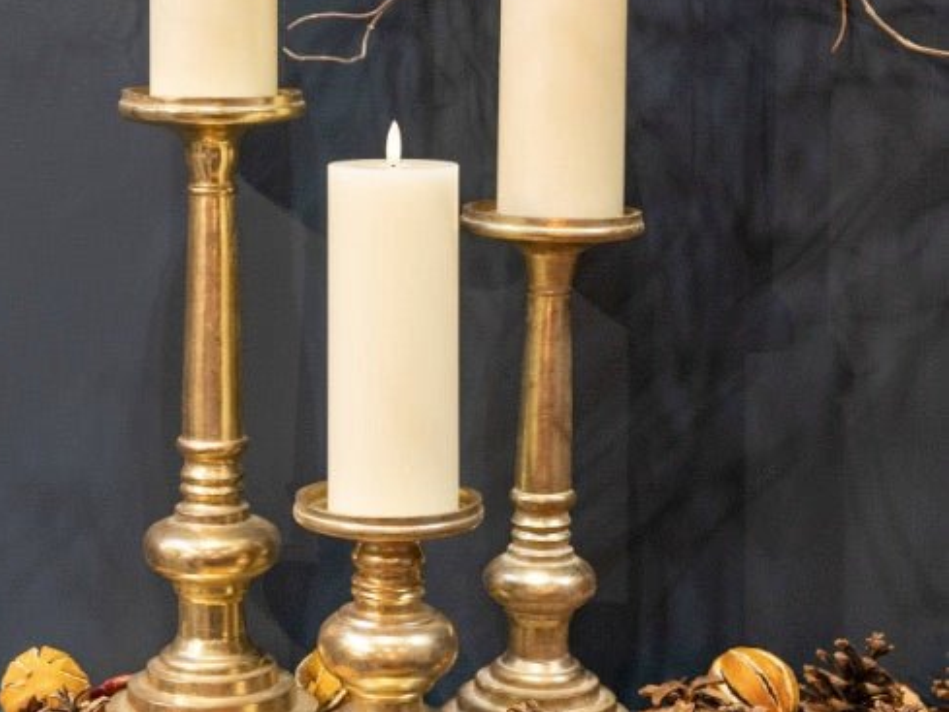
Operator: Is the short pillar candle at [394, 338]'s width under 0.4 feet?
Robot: yep
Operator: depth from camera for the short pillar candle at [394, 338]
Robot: 5.8 feet
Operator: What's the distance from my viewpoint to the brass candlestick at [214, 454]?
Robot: 6.2 feet
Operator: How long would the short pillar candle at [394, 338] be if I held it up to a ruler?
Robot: 0.7 feet
